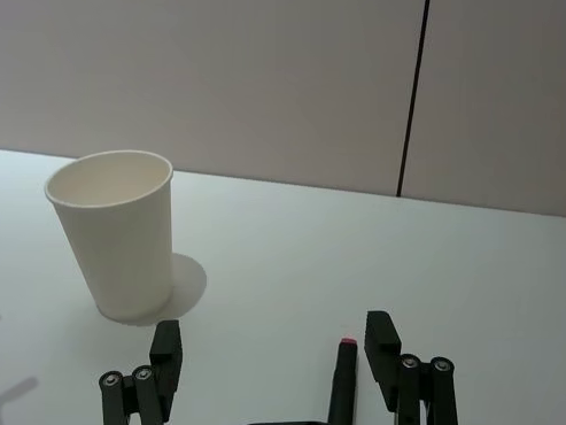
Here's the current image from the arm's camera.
the pen at pixel (344, 384) depth ... 0.293 m
camera depth of the spot at pixel (446, 379) ... 0.143 m
the pen at pixel (344, 384) → the spot at pixel (147, 416) length ... 0.183 m
the spot at pixel (278, 325) camera range ... 0.355 m
